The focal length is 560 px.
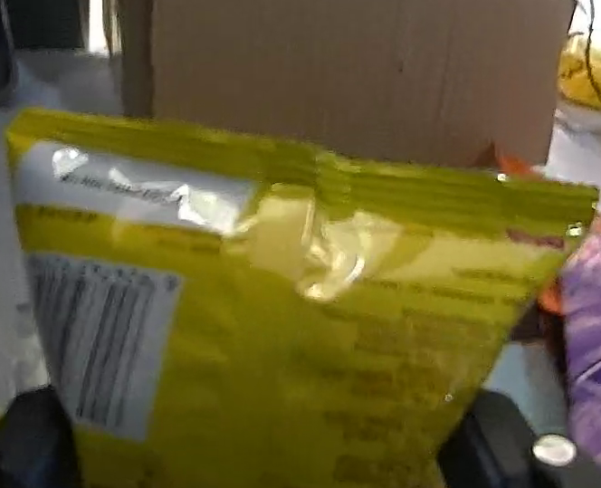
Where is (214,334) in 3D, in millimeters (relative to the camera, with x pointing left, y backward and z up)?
(13, -80, -13)

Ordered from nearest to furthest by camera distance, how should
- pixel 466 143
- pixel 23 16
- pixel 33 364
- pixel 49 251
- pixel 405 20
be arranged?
pixel 49 251 → pixel 33 364 → pixel 405 20 → pixel 466 143 → pixel 23 16

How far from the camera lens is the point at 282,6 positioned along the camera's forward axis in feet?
0.763

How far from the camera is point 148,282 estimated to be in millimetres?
79

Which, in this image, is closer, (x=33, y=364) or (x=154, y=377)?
(x=154, y=377)

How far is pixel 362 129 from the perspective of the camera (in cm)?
27.4

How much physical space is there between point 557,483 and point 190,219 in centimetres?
6.8

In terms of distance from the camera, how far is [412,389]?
3.27 inches

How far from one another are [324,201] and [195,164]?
0.020 m

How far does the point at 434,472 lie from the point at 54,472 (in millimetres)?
67

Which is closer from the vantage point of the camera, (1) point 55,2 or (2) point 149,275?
(2) point 149,275

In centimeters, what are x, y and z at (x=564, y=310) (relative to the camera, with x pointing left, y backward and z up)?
(-10.1, -19.5, -2.6)

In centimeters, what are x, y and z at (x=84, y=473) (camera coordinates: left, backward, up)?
(3.7, -8.8, -4.2)

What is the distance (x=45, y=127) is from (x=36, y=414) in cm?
4.8

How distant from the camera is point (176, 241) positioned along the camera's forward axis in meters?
0.078

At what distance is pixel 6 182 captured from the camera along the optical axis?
0.267 m

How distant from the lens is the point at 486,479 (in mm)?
78

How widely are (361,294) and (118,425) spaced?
1.75 inches

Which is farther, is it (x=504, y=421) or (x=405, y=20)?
(x=405, y=20)

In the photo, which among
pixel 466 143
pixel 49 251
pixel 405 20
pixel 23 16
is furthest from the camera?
pixel 23 16

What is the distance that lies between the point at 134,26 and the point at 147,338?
0.686 ft

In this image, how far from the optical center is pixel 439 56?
0.276 meters

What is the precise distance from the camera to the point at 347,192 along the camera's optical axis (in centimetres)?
8.3
